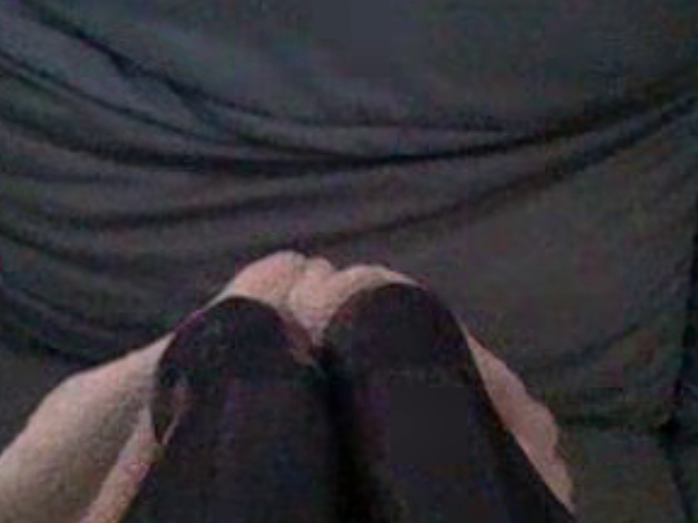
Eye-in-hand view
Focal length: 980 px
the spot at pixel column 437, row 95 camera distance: 20.7 inches
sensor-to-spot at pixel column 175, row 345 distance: 3.4 inches
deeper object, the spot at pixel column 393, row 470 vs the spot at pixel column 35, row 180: the spot at pixel column 35, row 180
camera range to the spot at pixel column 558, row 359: 22.4 inches
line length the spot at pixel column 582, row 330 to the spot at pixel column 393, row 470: 20.4 inches
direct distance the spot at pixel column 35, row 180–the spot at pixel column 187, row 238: 3.8 inches
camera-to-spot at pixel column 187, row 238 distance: 21.4 inches
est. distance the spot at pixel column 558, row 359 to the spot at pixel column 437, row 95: 6.5 inches
